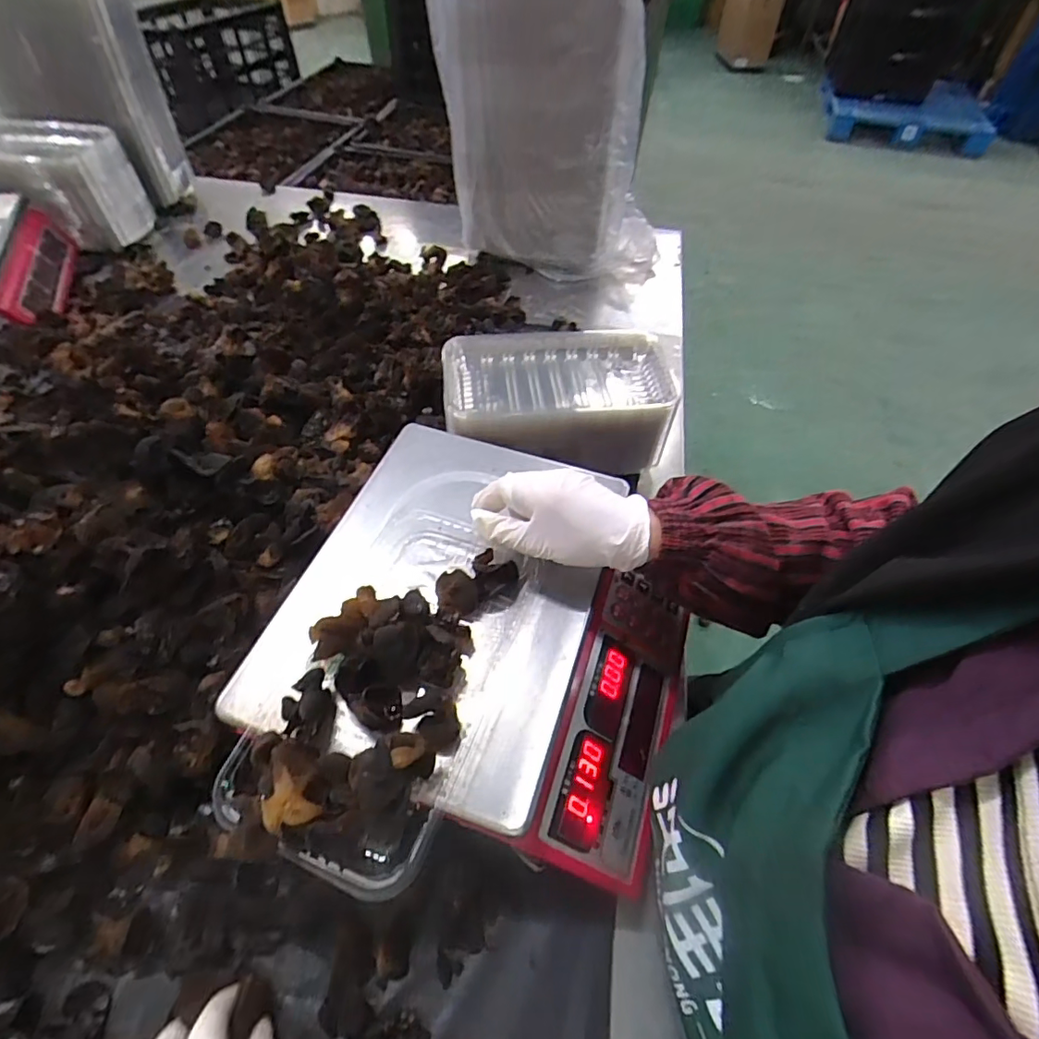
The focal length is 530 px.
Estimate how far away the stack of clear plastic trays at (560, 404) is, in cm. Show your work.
Edges: (442, 401), (678, 401)
Physical size: about 26.4 cm
Size in pixels = 678 - 442 = 236 px
Depth = focal length * physical size / size in pixels = 530 * 26.4 / 236 = 59.3 cm
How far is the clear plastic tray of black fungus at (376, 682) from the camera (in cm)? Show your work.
Edges: (492, 552), (326, 882)
Physical size: about 25.0 cm
Size in pixels = sqrt((492 - 326)^2 + (882 - 552)^2) = 369 px
Depth = focal length * physical size / size in pixels = 530 * 25.0 / 369 = 35.9 cm
